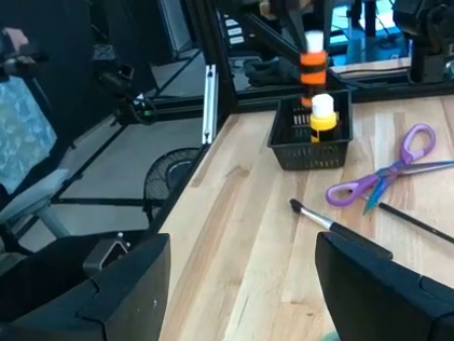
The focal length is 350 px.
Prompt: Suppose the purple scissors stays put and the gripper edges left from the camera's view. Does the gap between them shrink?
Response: no

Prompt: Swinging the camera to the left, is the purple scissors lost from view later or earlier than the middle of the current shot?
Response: earlier

